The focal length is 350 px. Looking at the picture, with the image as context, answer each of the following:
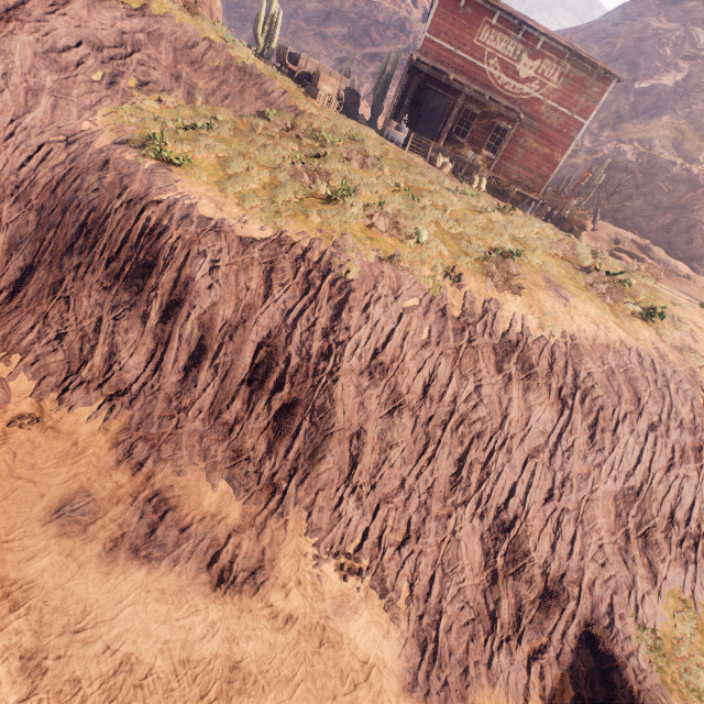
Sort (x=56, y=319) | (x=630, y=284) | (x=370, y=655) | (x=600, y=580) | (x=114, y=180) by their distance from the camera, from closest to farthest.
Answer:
1. (x=370, y=655)
2. (x=600, y=580)
3. (x=56, y=319)
4. (x=114, y=180)
5. (x=630, y=284)

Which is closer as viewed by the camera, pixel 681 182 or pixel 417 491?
pixel 417 491

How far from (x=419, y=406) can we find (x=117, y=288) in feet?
25.3

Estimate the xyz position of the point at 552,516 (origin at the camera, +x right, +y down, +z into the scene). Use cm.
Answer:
(461, 377, 808)

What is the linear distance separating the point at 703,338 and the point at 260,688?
14945 millimetres

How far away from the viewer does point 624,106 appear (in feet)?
129

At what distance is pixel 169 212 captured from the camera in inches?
334

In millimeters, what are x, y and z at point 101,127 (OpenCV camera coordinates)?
(-7370, -6625, 10367)

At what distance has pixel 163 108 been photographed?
38.9 ft

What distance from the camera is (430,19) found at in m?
17.6

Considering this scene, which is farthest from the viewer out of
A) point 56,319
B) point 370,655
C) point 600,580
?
point 56,319

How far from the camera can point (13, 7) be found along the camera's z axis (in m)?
9.95

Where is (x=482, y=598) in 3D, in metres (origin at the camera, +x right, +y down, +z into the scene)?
(2.84, 5.37, 7.66)

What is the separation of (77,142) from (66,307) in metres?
5.04

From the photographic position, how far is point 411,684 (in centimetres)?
652

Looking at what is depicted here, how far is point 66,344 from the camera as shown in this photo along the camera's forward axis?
8.29m

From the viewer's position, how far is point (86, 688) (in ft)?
16.3

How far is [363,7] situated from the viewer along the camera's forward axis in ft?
141

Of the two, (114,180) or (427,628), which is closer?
(427,628)

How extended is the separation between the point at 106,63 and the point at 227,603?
50.7 ft

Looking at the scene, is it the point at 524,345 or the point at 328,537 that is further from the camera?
the point at 524,345

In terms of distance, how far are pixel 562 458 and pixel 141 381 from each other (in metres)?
10.1

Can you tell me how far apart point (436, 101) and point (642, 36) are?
3845 cm
